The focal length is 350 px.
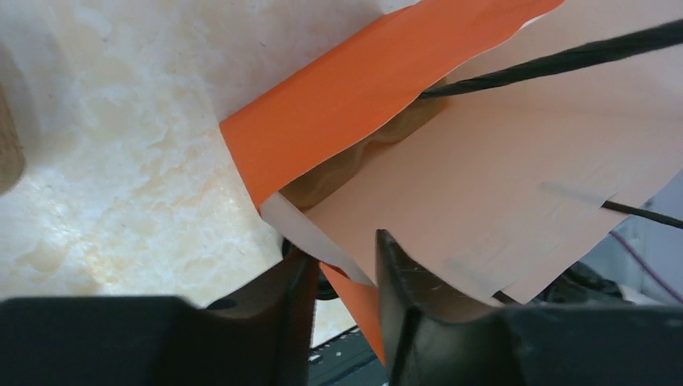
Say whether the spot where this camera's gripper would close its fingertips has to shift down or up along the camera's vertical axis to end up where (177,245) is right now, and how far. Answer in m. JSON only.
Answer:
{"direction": "down", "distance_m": 0.034}

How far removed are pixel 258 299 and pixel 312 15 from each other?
0.33m

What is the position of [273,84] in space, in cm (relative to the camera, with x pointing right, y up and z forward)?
(-7.3, 10.8, 34.5)

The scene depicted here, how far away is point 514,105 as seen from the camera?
0.29m

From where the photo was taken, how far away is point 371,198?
31.1cm

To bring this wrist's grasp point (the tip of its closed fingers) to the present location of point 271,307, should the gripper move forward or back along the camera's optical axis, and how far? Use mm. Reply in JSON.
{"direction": "back", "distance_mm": 79}

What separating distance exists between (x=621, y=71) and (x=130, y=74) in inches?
14.35

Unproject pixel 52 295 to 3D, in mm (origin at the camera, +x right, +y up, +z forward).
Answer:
(-277, -97, 324)

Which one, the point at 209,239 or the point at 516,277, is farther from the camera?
the point at 209,239

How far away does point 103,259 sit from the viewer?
33.1 centimetres

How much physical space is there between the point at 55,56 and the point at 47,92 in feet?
0.10

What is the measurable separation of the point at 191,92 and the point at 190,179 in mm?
83

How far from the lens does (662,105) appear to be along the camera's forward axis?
0.20m

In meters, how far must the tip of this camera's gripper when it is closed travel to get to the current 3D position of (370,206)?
0.15

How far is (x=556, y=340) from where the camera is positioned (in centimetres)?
3.1

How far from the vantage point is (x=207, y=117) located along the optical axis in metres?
0.33

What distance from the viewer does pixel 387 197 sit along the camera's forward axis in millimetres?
297

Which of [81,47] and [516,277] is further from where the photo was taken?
[81,47]

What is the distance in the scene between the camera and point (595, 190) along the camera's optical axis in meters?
0.19

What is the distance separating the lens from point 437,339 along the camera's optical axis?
4.6 cm

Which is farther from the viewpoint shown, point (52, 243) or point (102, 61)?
point (52, 243)

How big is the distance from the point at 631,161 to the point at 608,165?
0.01 metres

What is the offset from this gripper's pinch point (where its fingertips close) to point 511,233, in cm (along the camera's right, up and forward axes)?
(9.4, -0.4, 4.9)

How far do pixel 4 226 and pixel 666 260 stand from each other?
3.194 feet

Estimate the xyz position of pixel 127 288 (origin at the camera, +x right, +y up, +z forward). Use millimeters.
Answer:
(-221, -96, 346)

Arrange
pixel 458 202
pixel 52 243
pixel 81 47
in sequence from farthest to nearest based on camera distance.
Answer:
pixel 52 243 > pixel 81 47 > pixel 458 202

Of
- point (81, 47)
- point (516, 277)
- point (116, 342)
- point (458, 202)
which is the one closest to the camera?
point (116, 342)
